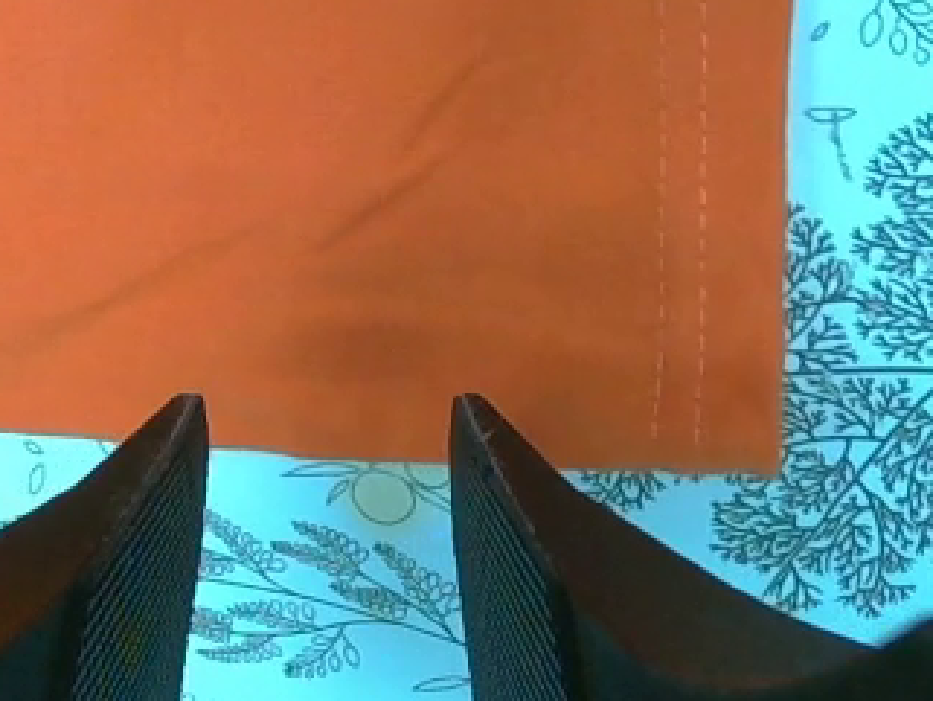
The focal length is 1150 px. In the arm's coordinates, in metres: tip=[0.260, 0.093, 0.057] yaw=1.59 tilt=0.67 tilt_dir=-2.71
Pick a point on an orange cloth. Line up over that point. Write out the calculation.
Orange cloth: at (292, 47)
Where the gripper would land: (412, 316)
Gap right in the image ~ -0.021 m
Gap up in the image ~ 0.043 m
Image right, in the arm's axes = (cos(yaw), sin(yaw)) = (cos(1.59), sin(1.59)) = (-0.019, 1.000)
Image up, in the arm's axes = (-sin(yaw), cos(yaw)) = (-1.000, -0.019)
Move = gap right * image right + gap up * image up = -0.021 * (-0.019, 1.000) + 0.043 * (-1.000, -0.019) = (-0.043, -0.022) m
Target = tip + move = (0.260, 0.093) + (-0.043, -0.022) = (0.217, 0.071) m
Length of the move = sqrt((-0.043)**2 + (-0.022)**2) = 0.048 m
Lined up before the move (within 0.02 m)? 0.048 >= 0.02, so no
